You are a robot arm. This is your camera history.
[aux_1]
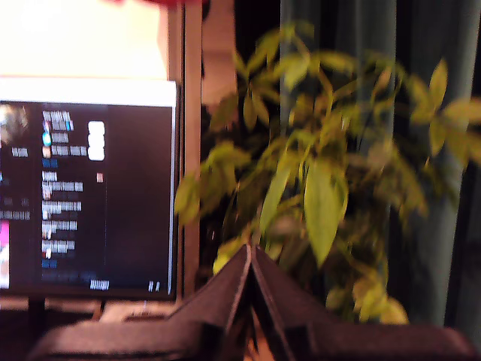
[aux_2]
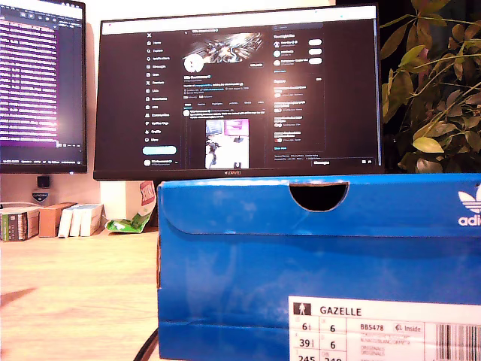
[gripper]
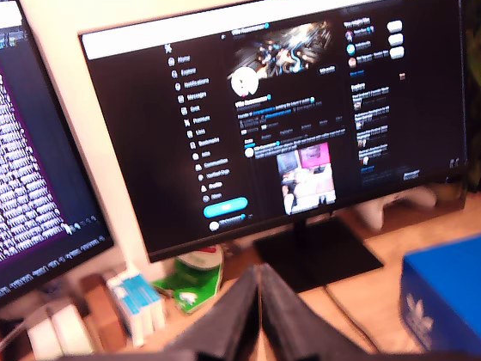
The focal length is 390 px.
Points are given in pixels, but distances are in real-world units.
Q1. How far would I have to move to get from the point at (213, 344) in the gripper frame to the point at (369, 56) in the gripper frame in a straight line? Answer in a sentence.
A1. Measured in 3D, the distance from the point at (213, 344) in the gripper frame to the point at (369, 56) in the gripper frame is 56.4 centimetres.

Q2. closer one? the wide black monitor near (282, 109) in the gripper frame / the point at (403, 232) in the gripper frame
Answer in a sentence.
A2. Out of the wide black monitor near (282, 109) in the gripper frame and the point at (403, 232) in the gripper frame, closest to the camera is the wide black monitor near (282, 109) in the gripper frame.

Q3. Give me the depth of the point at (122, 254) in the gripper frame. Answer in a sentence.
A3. The camera sees the point at (122, 254) in the gripper frame at a depth of 66.5 centimetres.

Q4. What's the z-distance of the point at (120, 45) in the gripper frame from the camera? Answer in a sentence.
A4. Relative to the camera, the point at (120, 45) in the gripper frame sits at a depth of 50.7 centimetres.

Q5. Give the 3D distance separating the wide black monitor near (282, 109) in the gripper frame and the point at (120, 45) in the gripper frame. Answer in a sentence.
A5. The straight-line distance between the wide black monitor near (282, 109) in the gripper frame and the point at (120, 45) in the gripper frame is 23.0 centimetres.

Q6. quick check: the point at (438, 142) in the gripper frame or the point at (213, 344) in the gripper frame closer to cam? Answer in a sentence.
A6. Measured from the camera, the closer of the point at (438, 142) in the gripper frame and the point at (213, 344) in the gripper frame is the point at (213, 344) in the gripper frame.

